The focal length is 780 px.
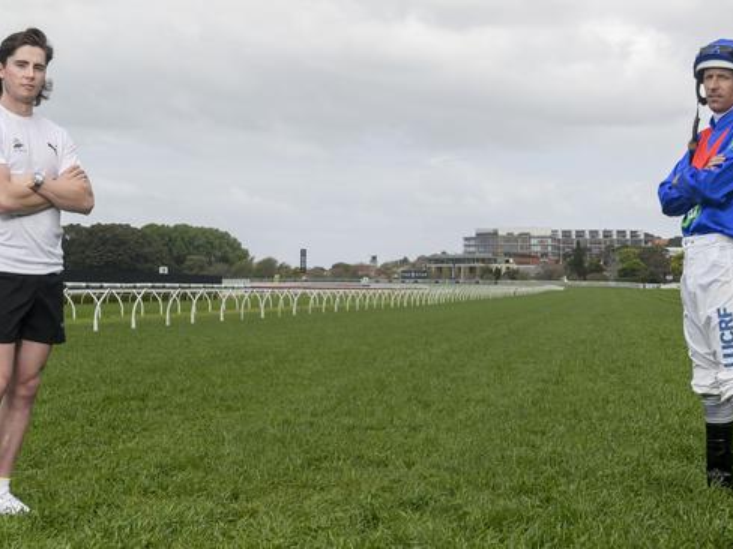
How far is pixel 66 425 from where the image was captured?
553 cm

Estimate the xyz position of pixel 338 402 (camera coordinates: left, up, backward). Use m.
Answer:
(0.24, -1.12, -6.82)

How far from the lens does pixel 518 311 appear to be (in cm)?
2742

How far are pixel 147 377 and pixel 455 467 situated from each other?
16.7ft

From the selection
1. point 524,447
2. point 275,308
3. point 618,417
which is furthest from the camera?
point 275,308

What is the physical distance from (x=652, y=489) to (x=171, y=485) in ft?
7.62

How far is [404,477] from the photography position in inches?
159

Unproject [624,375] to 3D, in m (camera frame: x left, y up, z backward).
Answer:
(-2.91, -1.15, -8.86)

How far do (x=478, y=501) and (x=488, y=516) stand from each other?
0.78 ft

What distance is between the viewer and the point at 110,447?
486 cm

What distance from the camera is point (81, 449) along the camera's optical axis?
479 cm

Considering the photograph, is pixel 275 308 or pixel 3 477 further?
pixel 275 308

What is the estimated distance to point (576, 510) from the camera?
330cm

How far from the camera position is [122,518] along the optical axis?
3.19 m

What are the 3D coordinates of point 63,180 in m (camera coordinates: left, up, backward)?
(1.23, 0.38, -3.19)

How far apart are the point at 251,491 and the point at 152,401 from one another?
11.1 feet

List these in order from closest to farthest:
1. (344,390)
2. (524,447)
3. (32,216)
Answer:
(32,216) < (524,447) < (344,390)

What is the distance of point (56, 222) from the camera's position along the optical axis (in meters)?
3.26

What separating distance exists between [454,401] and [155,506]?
394 cm

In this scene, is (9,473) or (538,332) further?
(538,332)

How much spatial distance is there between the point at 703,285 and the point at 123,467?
10.1ft

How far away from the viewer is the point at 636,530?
9.91ft

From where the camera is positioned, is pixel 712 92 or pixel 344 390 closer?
pixel 712 92
